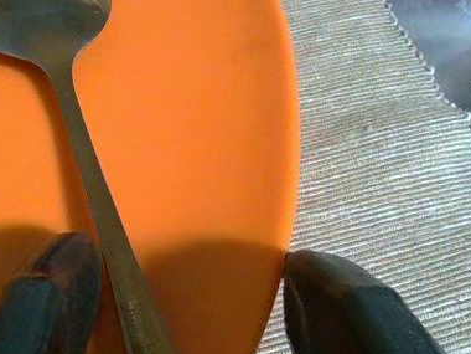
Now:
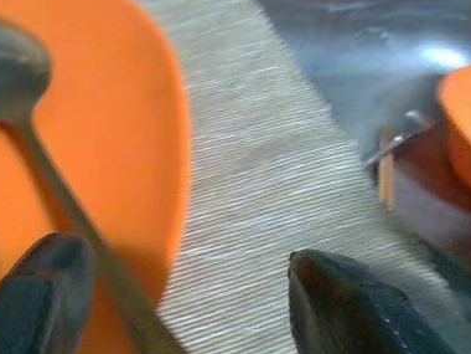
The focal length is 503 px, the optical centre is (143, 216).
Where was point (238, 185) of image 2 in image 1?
[320, 164]
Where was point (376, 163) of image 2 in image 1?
hidden
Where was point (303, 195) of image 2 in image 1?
[400, 182]
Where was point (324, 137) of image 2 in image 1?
[427, 108]
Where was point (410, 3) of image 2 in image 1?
out of view
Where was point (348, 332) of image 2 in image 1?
on the gripper
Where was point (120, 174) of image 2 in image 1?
[179, 141]
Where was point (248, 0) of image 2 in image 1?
out of view
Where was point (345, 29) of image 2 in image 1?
out of view
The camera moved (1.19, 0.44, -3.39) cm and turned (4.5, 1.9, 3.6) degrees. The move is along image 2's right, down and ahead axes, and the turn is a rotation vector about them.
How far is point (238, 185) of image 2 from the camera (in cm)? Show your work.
In image 1: (320, 164)
Lens distortion: small
Corrected for the turn = (320, 164) rotated by (-4.5, -1.9, -3.6) degrees = (298, 194)
Parallax in x = 298 - 238 = 60 px
Pixels from centre = 298 - 143 = 155 px
Depth = (focal length × move right - pixels from centre × move ahead) / parallax = (503 × 1.19 - 155 × (-3.39)) / 60 = (598.57 - (-525.45)) / 60 = 1124.02 / 60 = 18.7 cm
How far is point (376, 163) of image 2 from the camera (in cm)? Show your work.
In image 1: hidden, so can't triangulate
Depth by eye ≈ 45.1 cm
